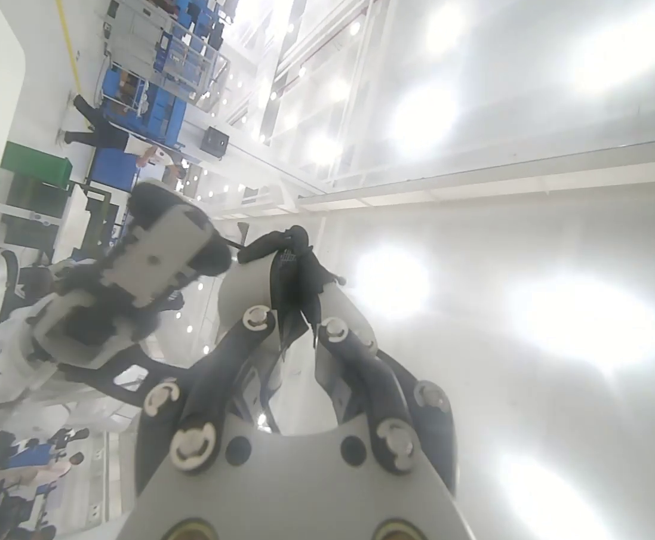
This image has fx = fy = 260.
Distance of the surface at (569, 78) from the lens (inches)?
The surface at (569, 78) sits about 83.1 inches away.
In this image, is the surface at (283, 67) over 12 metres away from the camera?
No
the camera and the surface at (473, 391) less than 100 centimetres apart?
No
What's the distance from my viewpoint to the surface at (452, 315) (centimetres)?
The camera is 240.6 centimetres from the surface at (452, 315).
